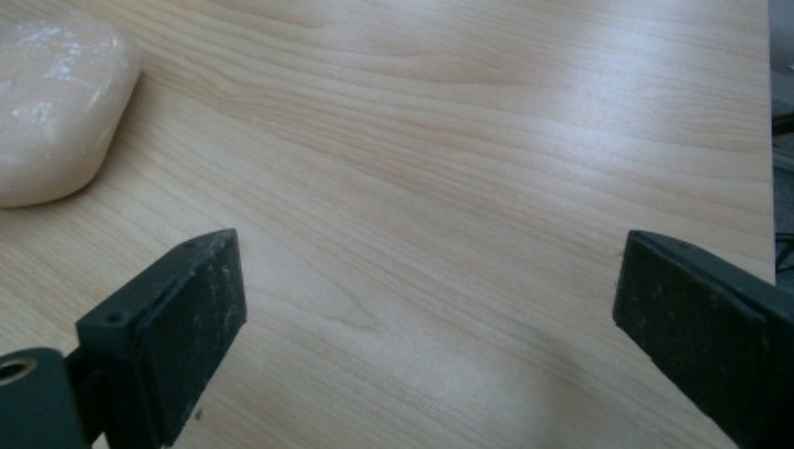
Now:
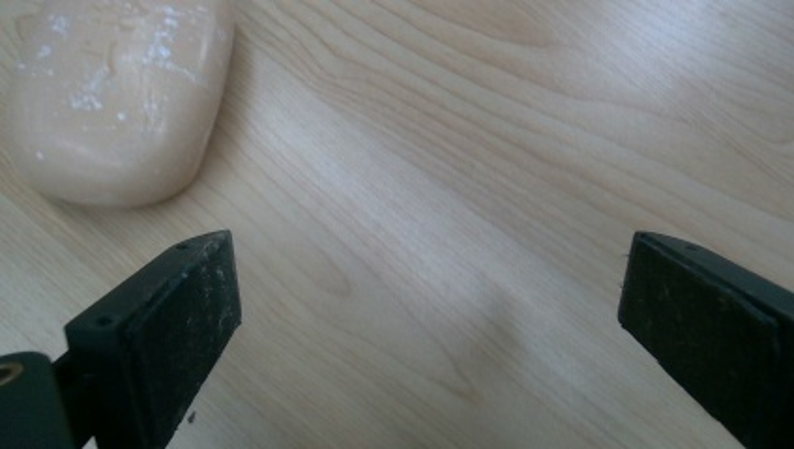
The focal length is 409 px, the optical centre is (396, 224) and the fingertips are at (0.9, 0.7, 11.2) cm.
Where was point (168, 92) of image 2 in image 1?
[65, 95]
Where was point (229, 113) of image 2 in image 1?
[135, 131]
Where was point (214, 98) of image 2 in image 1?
[114, 106]
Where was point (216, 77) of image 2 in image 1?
[115, 90]
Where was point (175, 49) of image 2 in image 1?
[75, 68]
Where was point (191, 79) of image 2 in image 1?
[89, 87]
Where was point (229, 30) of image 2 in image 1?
[132, 63]
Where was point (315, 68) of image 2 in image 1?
[217, 93]
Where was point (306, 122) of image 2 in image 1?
[208, 130]
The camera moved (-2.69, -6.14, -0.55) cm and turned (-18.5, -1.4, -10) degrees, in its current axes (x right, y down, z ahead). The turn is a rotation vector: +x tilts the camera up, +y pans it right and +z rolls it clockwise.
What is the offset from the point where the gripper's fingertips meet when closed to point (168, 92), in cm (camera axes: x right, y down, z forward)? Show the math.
Match in image 1: (65, 95)
Lens distortion: small
Without the rotation = (65, 95) rotated by (18.5, 1.4, 10) degrees = (61, -139)
Disparity in y = -139 - 92 = -231 px
Pixels from centre = -139 - 224 = -363 px
Depth = (focal length * move down - pixels from centre * move ahead) / disparity = (409 * (-6.14) - (-363) * (-0.55)) / (-231) = (-2511.26 - 199.65) / (-231) = -2710.91 / (-231) = 11.7 cm
Right of the camera = (x - centre x) * depth / focal length = (168 - 396) * 11.7 / 409 = -6.5 cm
Down from the camera = (y - centre y) * depth / focal length = (92 - 224) * 11.7 / 409 = -3.8 cm
Offset = (right, down, depth) - fingertips = (-6.5, -3.8, 11.7) - (0.9, 0.7, 11.2) = (-7.4, -4.5, 0.5) cm
Would the fingertips close on that exact spot? no
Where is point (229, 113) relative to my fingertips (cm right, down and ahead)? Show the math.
Match in image 1: (135, 131)
Lens distortion: small
Without the rotation = (135, 131) rotated by (18.5, 1.4, 10) degrees = (144, -74)
Disparity in y = -74 - 113 = -187 px
Pixels from centre = -74 - 224 = -298 px
Depth = (focal length * move down - pixels from centre * move ahead) / disparity = (409 * (-6.14) - (-298) * (-0.55)) / (-187) = (-2511.26 - 163.9) / (-187) = -2675.16 / (-187) = 14.3 cm
Right of the camera = (x - centre x) * depth / focal length = (229 - 396) * 14.3 / 409 = -5.8 cm
Down from the camera = (y - centre y) * depth / focal length = (113 - 224) * 14.3 / 409 = -3.9 cm
Offset = (right, down, depth) - fingertips = (-5.8, -3.9, 14.3) - (0.9, 0.7, 11.2) = (-6.7, -4.6, 3.1) cm
Would the fingertips close on that exact spot? no
